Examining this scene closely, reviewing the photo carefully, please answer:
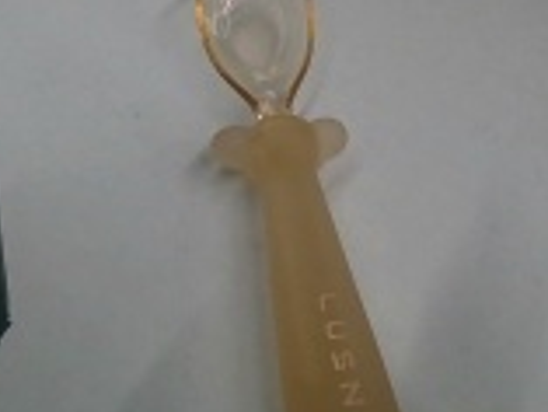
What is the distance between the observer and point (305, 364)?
0.394 ft

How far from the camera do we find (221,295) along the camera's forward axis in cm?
14.3

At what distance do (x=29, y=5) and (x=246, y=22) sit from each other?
5.1cm

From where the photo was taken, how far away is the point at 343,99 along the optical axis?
175 millimetres

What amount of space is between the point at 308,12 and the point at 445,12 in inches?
1.52

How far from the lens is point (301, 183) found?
0.474 ft

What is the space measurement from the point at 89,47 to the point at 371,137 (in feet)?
0.222

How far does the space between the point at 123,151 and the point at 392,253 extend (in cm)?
5.9

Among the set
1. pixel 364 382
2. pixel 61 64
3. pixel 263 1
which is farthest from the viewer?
pixel 263 1

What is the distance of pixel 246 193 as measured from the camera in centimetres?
15.6

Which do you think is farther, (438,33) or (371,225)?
(438,33)

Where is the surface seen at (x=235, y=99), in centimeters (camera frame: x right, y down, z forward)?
(-0.9, -2.4, 17.0)

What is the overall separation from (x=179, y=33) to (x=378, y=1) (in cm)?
5.5

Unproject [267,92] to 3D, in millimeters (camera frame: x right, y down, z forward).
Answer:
(-1, -26, 171)

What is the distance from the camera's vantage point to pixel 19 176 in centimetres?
15.0

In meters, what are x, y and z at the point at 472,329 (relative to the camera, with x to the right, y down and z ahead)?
(0.038, 0.023, 0.146)

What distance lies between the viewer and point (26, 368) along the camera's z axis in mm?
130

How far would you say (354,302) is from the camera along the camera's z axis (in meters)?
0.128

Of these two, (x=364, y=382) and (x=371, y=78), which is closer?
(x=364, y=382)

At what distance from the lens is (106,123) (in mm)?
161

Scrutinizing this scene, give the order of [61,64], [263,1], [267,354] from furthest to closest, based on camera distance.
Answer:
[263,1] > [61,64] > [267,354]

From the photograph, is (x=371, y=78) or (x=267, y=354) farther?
(x=371, y=78)
